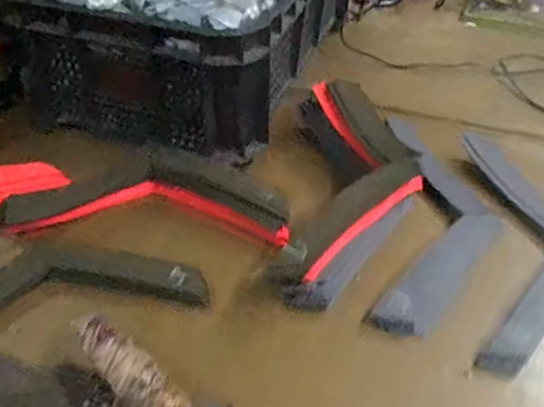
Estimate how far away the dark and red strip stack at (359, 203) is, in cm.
67.8
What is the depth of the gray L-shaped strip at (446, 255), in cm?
67.1
